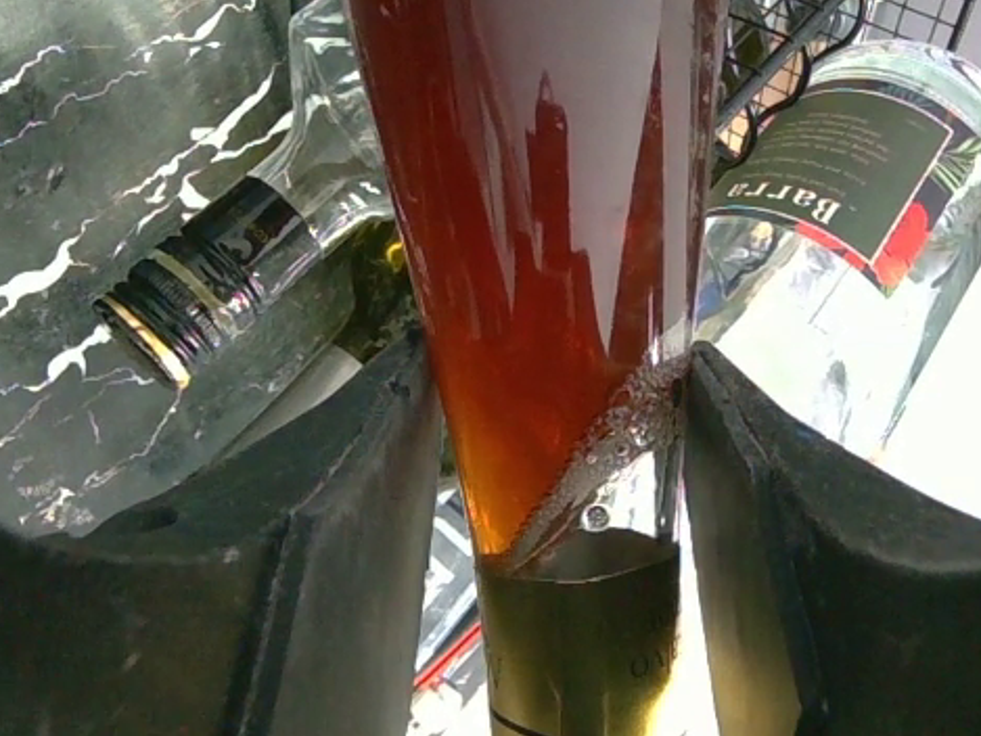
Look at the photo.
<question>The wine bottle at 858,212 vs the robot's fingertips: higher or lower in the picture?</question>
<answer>Higher.</answer>
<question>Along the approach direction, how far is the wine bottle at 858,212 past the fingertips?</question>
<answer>10.0 cm.</answer>
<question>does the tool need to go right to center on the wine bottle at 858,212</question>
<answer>Yes.</answer>
